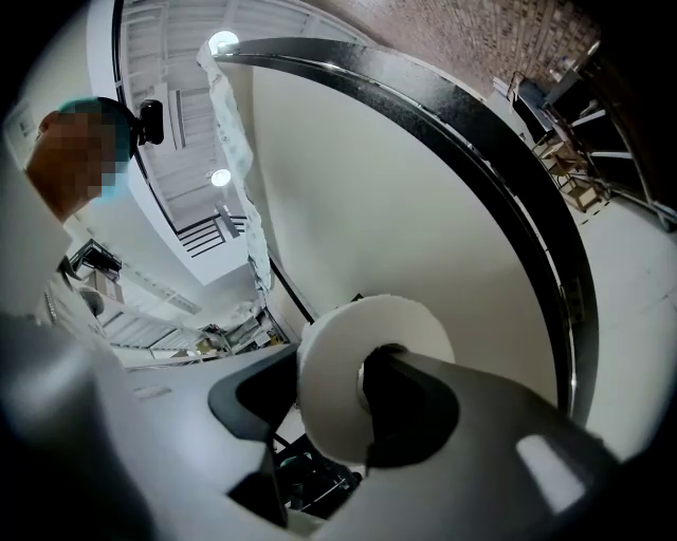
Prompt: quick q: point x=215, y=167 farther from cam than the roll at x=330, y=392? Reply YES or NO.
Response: YES

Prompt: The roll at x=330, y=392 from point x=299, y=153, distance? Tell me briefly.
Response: That's roughly 0.24 metres.

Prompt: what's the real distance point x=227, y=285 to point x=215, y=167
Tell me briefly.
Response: Straight line: 3.15 metres.

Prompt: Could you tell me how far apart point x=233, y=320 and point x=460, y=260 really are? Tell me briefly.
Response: They're about 3.67 metres apart.

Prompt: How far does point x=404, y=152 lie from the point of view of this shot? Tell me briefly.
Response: About 0.09 metres from the camera.

